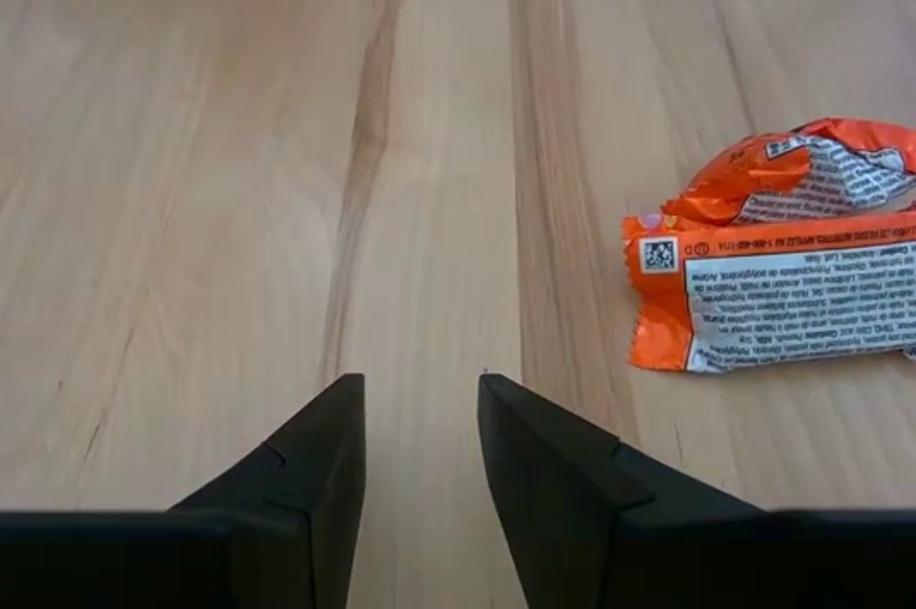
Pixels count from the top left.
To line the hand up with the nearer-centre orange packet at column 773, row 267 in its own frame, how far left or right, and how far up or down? Shift 7.8 centimetres to the right and 2.2 centimetres up.
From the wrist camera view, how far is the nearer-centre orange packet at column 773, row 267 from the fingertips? 8.3 centimetres from the fingertips.
